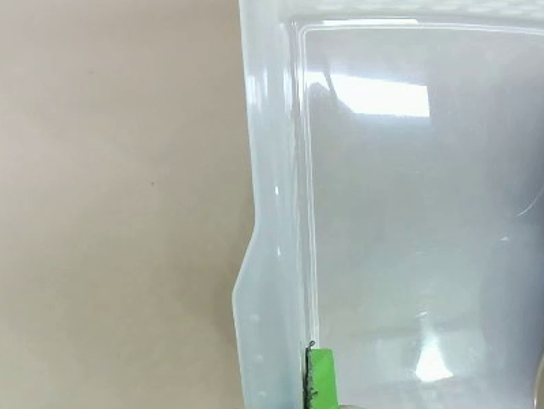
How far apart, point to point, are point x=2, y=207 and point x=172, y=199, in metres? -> ~0.088 m
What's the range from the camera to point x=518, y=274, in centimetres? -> ~19.7 cm
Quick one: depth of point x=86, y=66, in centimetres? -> ~19.1 cm
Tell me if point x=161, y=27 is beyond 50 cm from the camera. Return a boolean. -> false
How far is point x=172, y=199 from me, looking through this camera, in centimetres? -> ~20.4 cm
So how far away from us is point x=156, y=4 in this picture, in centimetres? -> ~18.2 cm
